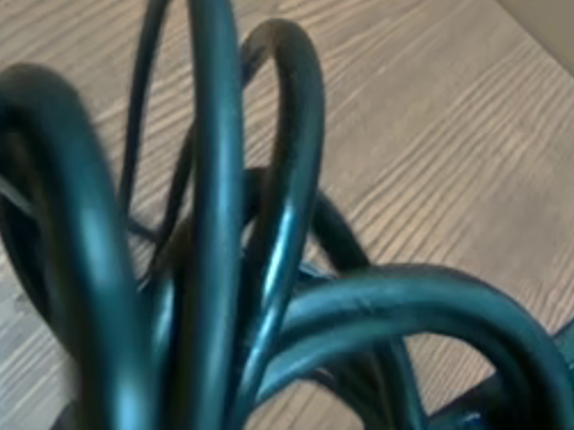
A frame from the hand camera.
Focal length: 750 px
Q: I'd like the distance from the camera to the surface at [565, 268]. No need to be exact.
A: Approx. 666mm.
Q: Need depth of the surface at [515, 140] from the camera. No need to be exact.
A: Approx. 709mm.
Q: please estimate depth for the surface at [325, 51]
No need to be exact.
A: Approx. 637mm.
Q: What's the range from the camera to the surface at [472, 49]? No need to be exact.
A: Approx. 740mm.
